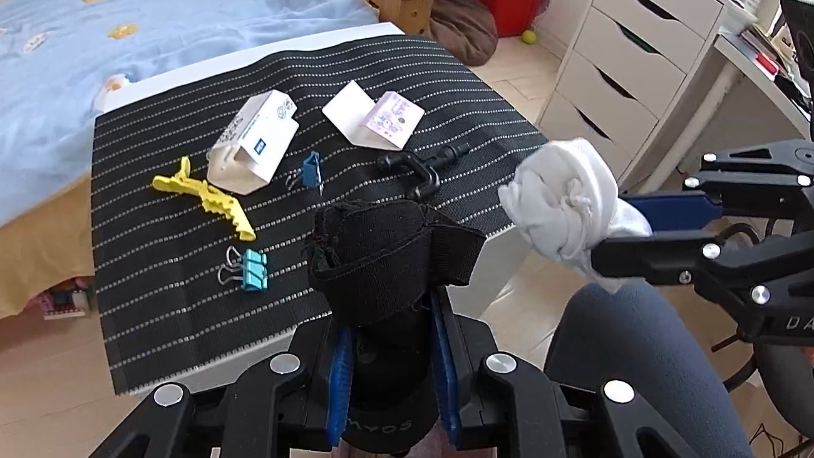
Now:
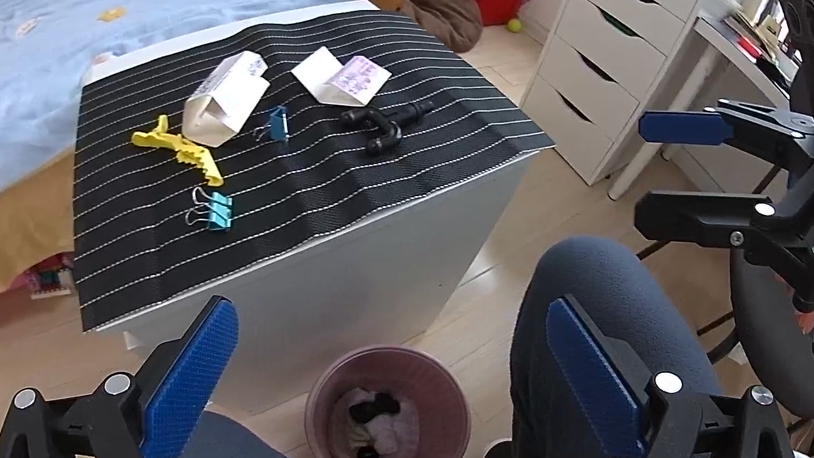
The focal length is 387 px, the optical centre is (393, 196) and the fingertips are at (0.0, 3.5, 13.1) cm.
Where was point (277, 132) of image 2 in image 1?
[309, 179]
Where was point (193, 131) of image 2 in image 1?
[220, 177]
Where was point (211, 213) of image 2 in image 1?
[246, 273]
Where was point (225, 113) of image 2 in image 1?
[255, 161]
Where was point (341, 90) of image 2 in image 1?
[375, 132]
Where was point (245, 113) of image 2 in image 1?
[275, 160]
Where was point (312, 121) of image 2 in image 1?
[345, 165]
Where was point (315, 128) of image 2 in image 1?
[349, 173]
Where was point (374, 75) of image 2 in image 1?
[408, 114]
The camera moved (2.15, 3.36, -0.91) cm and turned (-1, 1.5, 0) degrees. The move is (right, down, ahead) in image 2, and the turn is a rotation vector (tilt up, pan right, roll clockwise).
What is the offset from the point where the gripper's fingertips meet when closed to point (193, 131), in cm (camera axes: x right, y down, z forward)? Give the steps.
Same point in image 1: (220, 177)
Lens distortion: too large to triangulate
Depth by eye ≈ 27.5 cm
Right of the camera ≈ -15.8 cm
Down from the camera ≈ -5.2 cm
From the fingertips = (right, down, depth) − fingertips = (-15.8, -5.2, 27.5) − (0.0, 3.5, 13.1) = (-15.8, -8.7, 14.4) cm
Would closing now pinch that exact spot? no
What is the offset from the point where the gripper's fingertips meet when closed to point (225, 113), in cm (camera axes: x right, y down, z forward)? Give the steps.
Same point in image 1: (255, 161)
Lens distortion: too large to triangulate
Depth by eye ≈ 25.9 cm
Right of the camera ≈ -12.2 cm
Down from the camera ≈ -6.1 cm
From the fingertips = (right, down, depth) − fingertips = (-12.2, -6.1, 25.9) − (0.0, 3.5, 13.1) = (-12.2, -9.6, 12.8) cm
Would closing now pinch that exact spot? no
